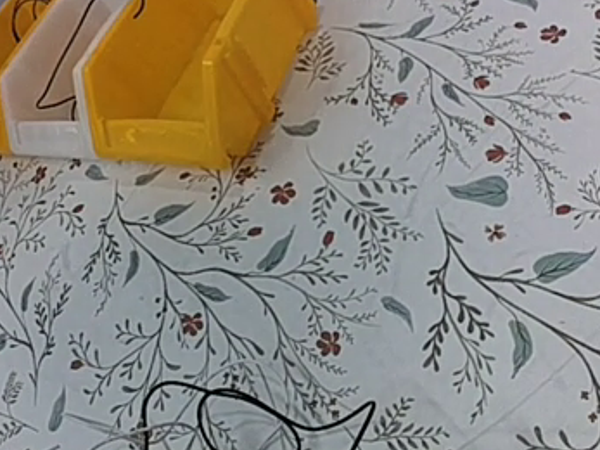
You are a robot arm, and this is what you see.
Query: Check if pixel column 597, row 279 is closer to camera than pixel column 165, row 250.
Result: yes
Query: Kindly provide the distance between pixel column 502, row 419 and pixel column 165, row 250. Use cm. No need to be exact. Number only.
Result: 23
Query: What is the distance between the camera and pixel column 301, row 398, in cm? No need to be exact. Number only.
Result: 29
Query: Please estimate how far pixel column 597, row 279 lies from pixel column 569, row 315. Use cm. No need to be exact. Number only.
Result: 2
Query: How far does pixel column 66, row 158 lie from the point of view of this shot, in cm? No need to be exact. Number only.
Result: 44
